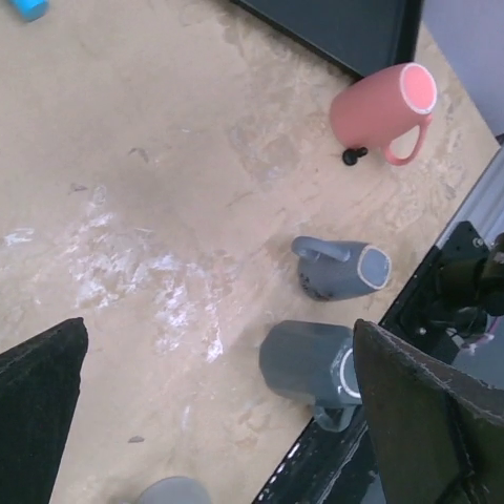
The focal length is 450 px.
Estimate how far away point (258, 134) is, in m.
0.51
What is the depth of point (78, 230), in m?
0.41
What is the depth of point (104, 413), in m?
0.40
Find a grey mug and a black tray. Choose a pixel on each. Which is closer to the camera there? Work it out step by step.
Grey mug: pixel (342, 267), depth ~ 45.6 cm
Black tray: pixel (361, 32), depth ~ 59.4 cm
Depths: 45.6 < 59.4
Answer: grey mug
